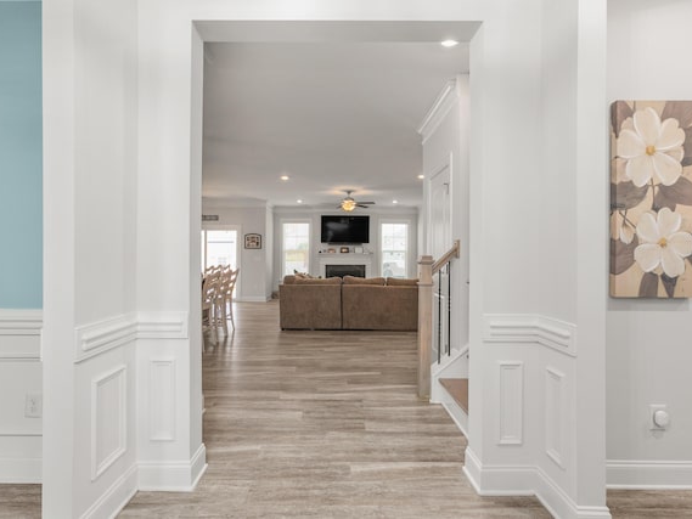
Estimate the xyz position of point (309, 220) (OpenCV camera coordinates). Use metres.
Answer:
(-1.08, -1.15, 13.43)

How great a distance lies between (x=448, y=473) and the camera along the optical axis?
260cm

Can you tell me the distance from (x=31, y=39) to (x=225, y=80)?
1.76m

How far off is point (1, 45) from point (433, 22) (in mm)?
2331

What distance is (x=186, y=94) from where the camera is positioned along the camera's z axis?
235 centimetres

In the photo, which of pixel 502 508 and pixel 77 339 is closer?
pixel 77 339

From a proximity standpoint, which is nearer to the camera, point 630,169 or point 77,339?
point 77,339

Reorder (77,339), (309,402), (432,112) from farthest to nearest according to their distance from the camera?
(432,112) > (309,402) > (77,339)

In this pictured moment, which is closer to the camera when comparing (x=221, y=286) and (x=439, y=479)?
(x=439, y=479)

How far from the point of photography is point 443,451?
2.91 meters

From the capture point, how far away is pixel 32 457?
2.43 meters

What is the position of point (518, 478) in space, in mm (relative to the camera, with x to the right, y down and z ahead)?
(897, 1139, 2397)

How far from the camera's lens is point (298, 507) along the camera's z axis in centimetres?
220

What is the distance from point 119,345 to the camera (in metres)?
2.17

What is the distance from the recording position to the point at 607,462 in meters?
2.45

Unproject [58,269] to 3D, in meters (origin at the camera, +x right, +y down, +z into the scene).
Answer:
(-1.13, 0.04, 1.76)

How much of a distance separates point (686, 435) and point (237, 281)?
11007 mm

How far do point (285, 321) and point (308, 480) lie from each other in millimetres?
5341

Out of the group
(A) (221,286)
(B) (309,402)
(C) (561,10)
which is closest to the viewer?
(C) (561,10)

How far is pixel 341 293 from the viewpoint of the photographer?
7758 millimetres

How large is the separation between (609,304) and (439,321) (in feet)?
7.14

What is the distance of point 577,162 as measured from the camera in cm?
204

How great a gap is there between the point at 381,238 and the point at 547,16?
11214mm
